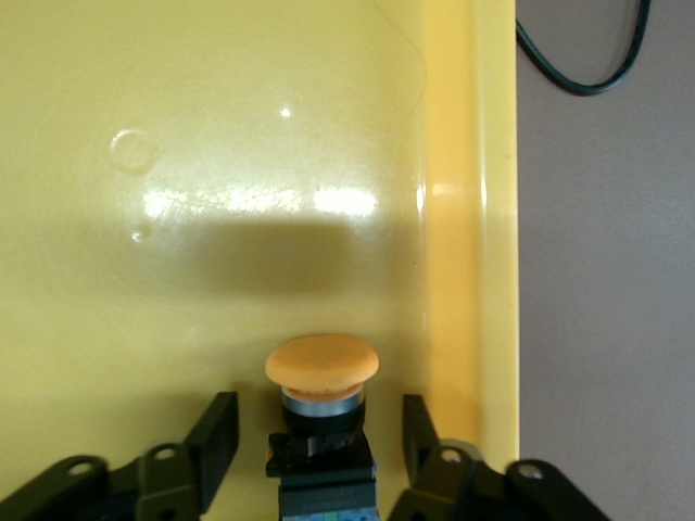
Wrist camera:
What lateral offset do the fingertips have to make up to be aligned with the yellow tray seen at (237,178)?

3.2 centimetres left

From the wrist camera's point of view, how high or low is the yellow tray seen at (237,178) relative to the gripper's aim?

9.1 centimetres up

